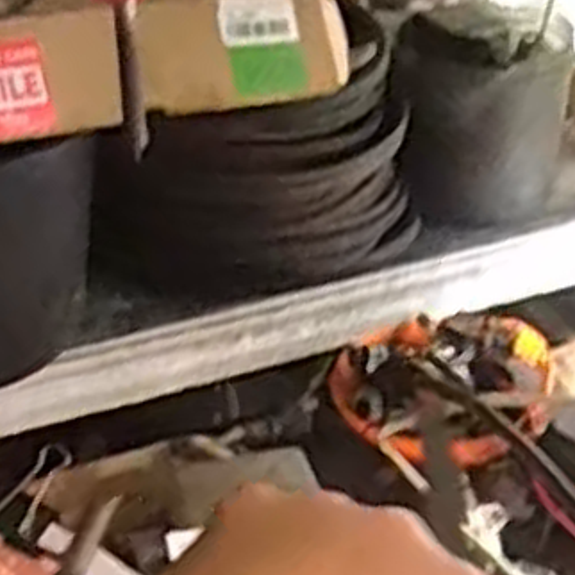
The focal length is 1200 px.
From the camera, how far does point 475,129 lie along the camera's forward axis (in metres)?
0.915

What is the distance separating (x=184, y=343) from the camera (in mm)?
852

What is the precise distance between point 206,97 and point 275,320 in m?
0.229

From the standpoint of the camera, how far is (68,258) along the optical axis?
0.741 metres

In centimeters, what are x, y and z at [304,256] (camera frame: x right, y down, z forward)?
(1.2, -2.3, 87.8)

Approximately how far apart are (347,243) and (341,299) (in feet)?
0.135

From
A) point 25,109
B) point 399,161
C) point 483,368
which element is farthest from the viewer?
point 399,161

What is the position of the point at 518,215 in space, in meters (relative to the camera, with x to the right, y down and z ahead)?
(0.182, -0.058, 0.974)

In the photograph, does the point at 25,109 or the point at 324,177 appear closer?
the point at 25,109

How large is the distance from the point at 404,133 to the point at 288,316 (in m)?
0.158

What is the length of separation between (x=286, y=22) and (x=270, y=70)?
1.27 inches

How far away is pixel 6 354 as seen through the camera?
754 mm

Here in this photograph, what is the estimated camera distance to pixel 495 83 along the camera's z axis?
0.904 meters

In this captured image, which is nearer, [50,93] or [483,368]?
[50,93]

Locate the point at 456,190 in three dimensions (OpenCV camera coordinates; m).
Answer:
(0.127, -0.074, 0.926)

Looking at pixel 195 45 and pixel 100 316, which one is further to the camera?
pixel 100 316

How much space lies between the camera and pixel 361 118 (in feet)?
2.916

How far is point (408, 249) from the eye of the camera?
0.934m

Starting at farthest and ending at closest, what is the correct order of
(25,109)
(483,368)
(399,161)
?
(399,161), (483,368), (25,109)

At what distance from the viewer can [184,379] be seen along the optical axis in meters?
0.858

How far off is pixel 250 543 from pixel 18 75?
403 mm

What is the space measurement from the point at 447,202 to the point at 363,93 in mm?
115

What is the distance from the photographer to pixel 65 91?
652 millimetres
